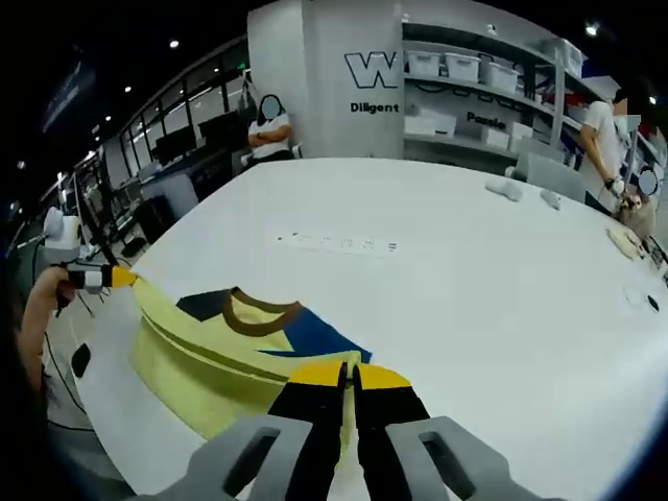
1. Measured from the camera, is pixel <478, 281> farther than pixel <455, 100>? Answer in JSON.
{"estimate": false}
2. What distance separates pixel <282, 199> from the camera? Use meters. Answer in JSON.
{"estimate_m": 0.592}
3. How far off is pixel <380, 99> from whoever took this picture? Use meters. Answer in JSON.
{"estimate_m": 1.907}
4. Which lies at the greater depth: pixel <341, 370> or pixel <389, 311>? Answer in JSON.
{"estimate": "pixel <389, 311>"}
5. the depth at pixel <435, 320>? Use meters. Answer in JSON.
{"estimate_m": 0.272}
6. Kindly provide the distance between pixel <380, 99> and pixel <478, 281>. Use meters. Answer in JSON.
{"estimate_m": 2.398}
